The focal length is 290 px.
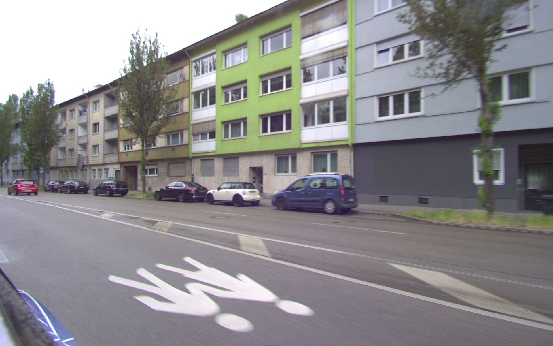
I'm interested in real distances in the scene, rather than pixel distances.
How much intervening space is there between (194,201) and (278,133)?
24.2ft

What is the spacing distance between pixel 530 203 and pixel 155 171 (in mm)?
29926

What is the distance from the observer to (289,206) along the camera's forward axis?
14080 millimetres

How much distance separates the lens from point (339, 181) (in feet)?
41.5

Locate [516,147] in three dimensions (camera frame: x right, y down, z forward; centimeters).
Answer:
(1051, -102, 1235)

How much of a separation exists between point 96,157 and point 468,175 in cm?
4161

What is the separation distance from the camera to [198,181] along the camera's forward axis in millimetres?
25864

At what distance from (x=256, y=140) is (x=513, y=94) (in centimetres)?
1455

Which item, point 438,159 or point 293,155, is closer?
point 438,159

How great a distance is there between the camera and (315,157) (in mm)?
19102

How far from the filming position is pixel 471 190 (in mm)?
13348

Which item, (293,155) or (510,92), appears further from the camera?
(293,155)

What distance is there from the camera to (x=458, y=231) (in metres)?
8.19

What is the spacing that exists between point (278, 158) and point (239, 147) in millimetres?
3461

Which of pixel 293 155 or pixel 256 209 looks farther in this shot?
pixel 293 155

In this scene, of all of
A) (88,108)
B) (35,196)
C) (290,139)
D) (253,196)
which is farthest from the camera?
(88,108)

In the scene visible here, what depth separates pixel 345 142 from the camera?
55.9 ft

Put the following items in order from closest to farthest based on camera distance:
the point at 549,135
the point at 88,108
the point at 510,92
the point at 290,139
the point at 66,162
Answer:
the point at 549,135, the point at 510,92, the point at 290,139, the point at 88,108, the point at 66,162

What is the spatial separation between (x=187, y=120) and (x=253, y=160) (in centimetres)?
882

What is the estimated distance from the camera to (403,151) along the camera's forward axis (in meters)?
15.3

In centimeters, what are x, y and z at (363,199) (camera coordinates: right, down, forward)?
(528, 153, 1651)

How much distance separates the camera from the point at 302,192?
44.7ft

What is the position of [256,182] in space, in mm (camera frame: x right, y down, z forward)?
(-1221, 828, 22683)
